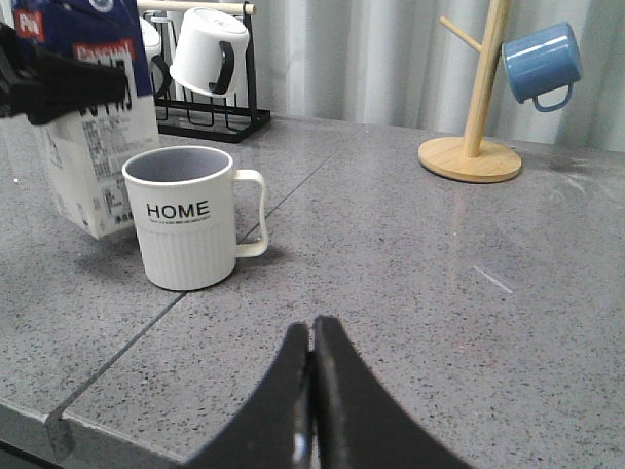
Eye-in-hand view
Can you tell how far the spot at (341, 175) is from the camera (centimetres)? 62.3 centimetres from the camera.
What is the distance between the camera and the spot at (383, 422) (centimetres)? About 7.4 centimetres from the camera.
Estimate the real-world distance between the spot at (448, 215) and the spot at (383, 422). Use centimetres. 47.8 centimetres
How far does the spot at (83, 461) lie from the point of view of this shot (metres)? Roughly 0.312 metres.
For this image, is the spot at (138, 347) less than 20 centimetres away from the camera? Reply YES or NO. NO
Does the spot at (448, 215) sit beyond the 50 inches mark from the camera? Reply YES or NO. NO
